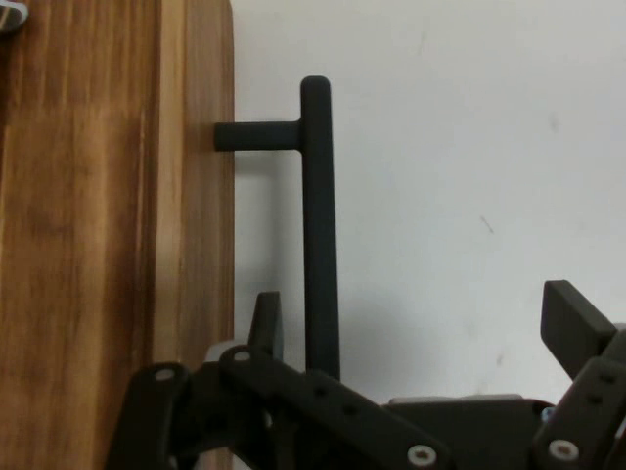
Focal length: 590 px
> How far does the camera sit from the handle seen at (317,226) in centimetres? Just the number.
26.0
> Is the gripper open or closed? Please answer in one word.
Open
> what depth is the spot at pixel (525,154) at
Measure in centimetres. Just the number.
31.5
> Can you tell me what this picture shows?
A black gripper reaches in from the bottom of the view near a black bar handle fixed to the edge of a brown wooden panel, with a plain white surface beyond.
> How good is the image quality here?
It is a little soft and grainy, but bright enough to make out the main shapes clearly.
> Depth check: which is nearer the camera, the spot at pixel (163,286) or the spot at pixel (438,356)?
spot at pixel (163,286)
